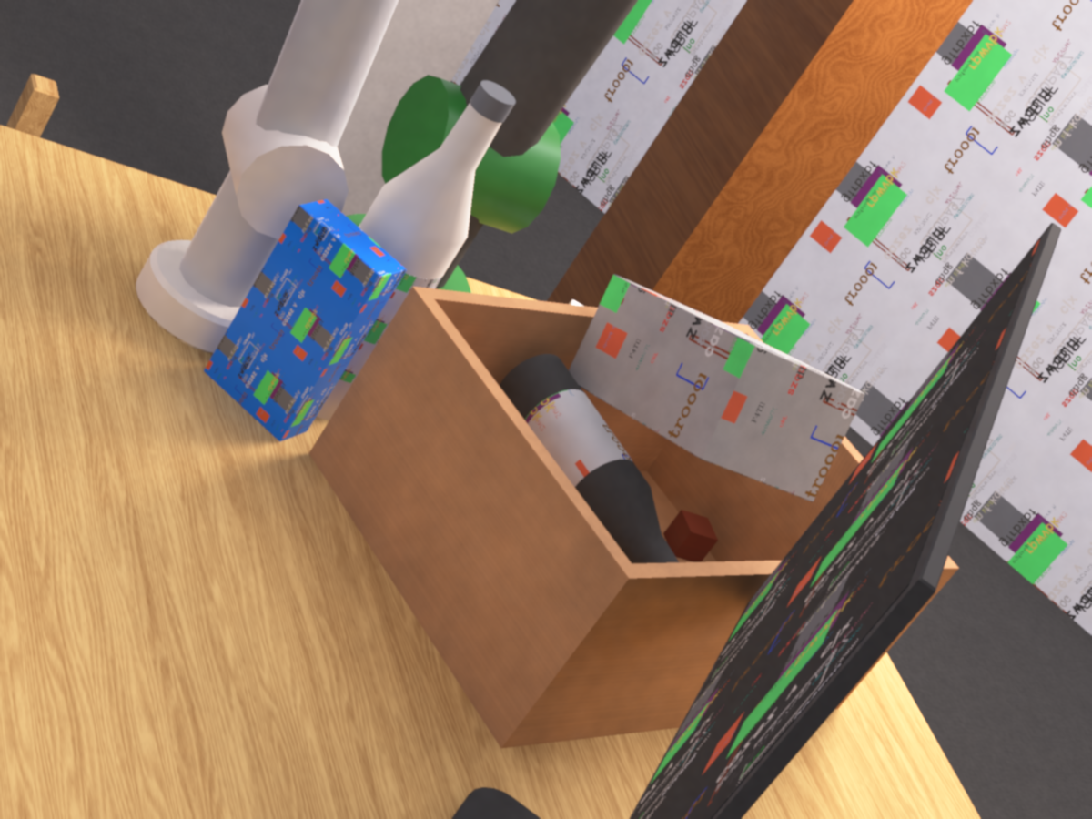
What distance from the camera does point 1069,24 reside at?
3.983m

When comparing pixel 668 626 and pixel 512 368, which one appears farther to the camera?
pixel 512 368

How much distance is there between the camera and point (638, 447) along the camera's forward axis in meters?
1.767

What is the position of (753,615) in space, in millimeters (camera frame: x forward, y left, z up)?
(1304, -137, -136)

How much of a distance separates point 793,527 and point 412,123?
0.482m

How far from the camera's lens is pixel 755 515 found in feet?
5.629

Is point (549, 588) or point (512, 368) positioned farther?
point (512, 368)

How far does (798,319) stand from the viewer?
4.390m

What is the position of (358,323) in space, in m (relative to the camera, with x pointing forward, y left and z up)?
(1.479, 0.141, 0.065)

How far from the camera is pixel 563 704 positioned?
1380 millimetres

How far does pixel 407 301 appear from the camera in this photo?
1463 millimetres

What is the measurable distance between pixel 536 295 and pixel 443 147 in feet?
8.336

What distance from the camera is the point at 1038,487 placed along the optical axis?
4193mm

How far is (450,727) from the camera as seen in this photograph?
136.4 centimetres

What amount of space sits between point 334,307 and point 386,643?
259 millimetres

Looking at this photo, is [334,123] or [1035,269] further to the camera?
[334,123]

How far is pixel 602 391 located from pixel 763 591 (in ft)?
0.838
